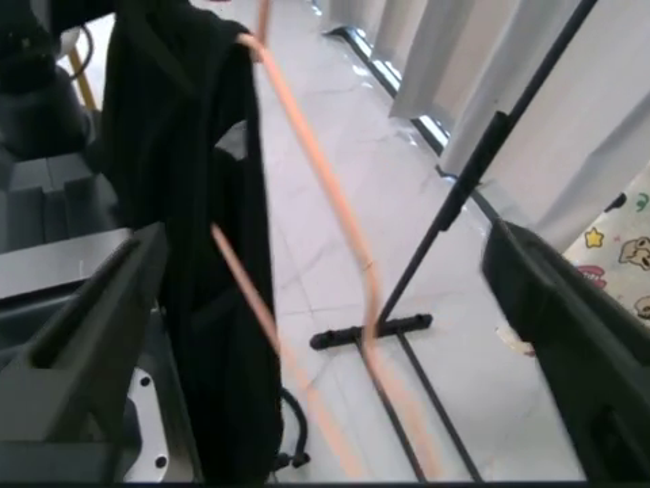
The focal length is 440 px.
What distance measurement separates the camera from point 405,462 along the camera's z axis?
1088 millimetres

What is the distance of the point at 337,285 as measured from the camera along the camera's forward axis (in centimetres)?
142.0

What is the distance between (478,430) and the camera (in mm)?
1203

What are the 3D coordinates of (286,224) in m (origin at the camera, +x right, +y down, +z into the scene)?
(-0.139, -0.070, 1.550)

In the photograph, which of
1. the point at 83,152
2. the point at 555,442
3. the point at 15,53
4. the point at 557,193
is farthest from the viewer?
the point at 557,193

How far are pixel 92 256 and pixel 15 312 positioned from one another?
0.075 meters

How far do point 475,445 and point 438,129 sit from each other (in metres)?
1.459

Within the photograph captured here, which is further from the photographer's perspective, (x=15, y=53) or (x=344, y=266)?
(x=344, y=266)

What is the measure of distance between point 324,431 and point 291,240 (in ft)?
2.114

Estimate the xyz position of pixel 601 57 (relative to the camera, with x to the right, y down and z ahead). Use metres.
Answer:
(0.859, -0.580, 1.407)

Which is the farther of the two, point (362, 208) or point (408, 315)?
point (362, 208)

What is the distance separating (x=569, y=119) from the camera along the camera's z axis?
153.9cm

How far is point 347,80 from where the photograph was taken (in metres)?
2.419

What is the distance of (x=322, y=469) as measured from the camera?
1.026 metres

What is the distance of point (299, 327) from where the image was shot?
50.30 inches

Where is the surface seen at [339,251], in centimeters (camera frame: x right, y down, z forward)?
(4.7, 2.6, 152.6)

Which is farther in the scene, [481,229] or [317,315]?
[481,229]

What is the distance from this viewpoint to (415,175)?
1.959m

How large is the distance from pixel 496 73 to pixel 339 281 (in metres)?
0.999

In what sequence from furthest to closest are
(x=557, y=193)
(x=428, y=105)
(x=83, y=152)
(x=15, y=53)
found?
(x=428, y=105), (x=557, y=193), (x=83, y=152), (x=15, y=53)

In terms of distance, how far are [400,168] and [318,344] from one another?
3.338ft

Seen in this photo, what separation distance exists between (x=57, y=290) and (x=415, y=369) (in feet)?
3.592

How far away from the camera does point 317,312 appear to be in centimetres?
132.8
